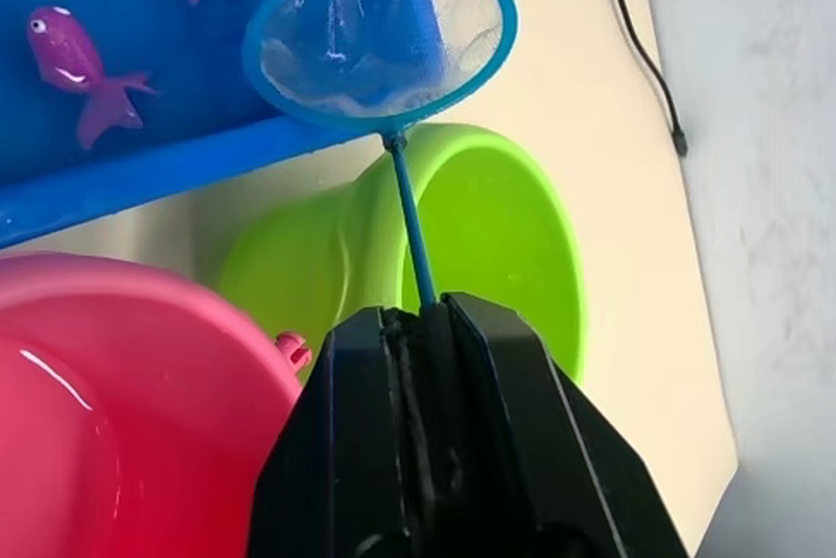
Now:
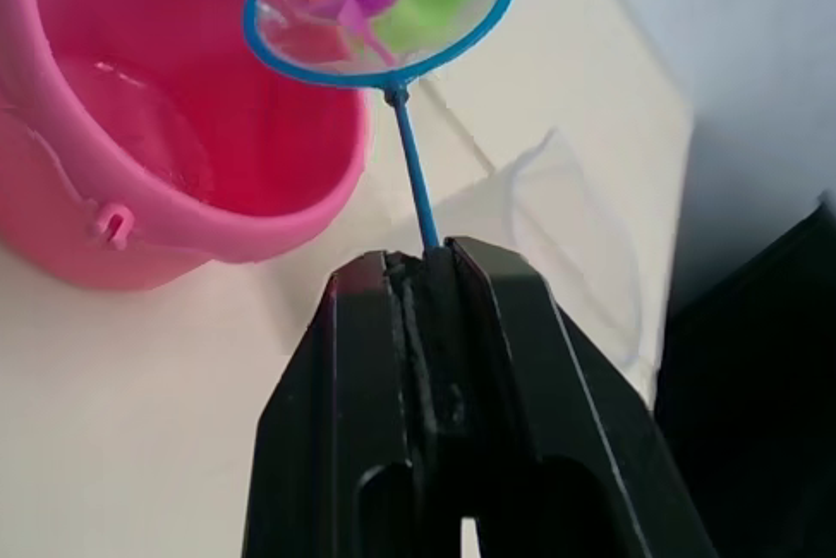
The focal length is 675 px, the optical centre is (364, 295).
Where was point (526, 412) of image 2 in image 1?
on the gripper
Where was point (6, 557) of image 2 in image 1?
out of view
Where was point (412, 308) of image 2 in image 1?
on the gripper
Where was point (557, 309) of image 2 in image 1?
on the gripper
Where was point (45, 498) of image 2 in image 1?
out of view
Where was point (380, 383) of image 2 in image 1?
on the gripper
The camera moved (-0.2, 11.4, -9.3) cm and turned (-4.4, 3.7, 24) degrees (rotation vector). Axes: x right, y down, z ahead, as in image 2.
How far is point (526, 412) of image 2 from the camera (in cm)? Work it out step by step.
In image 1: it moves with the camera, so can't triangulate
Estimated depth ≈ 6.0 cm
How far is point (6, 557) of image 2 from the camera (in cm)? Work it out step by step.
In image 1: out of view, so can't triangulate
Estimated depth ≈ 20.4 cm
